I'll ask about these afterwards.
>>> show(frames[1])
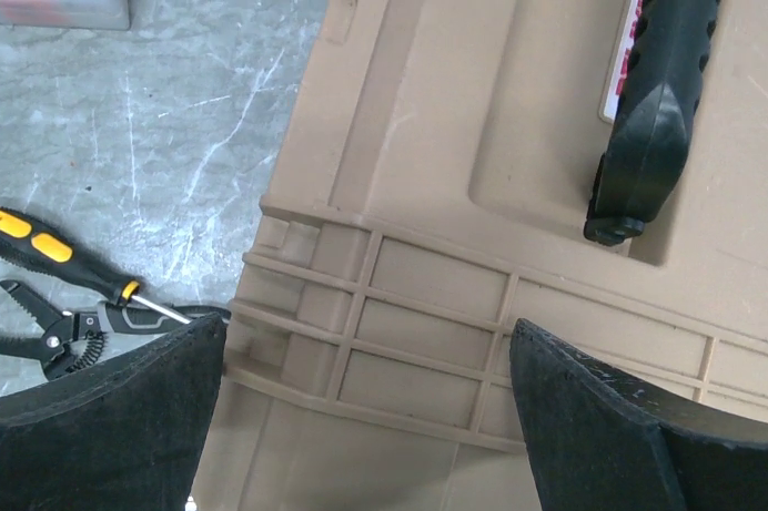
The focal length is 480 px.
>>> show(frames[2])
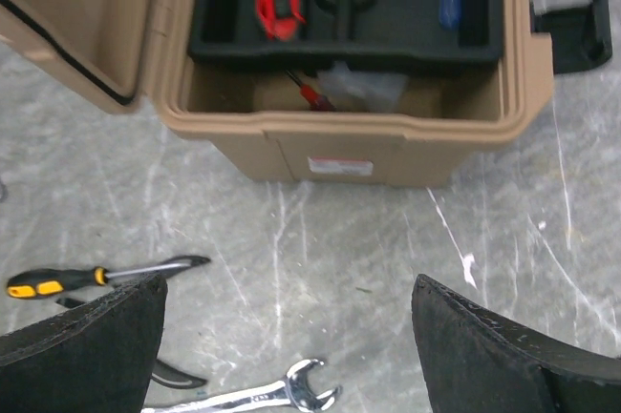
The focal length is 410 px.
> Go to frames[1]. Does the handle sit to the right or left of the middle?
Right
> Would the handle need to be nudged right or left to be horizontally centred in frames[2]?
Right
